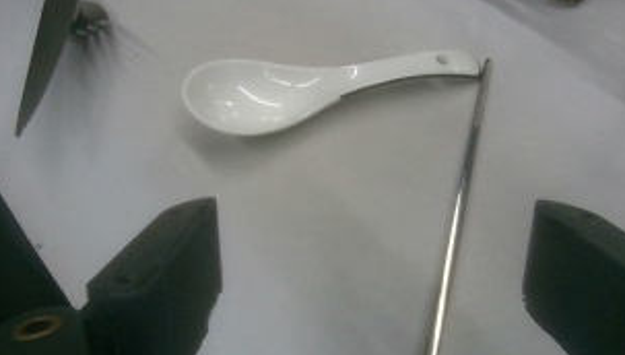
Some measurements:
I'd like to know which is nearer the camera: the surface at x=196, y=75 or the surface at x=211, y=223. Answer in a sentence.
It's the surface at x=211, y=223.
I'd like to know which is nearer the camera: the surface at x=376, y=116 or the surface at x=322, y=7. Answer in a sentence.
It's the surface at x=376, y=116.
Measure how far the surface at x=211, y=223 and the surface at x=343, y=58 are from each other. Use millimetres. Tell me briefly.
About 153mm apart.
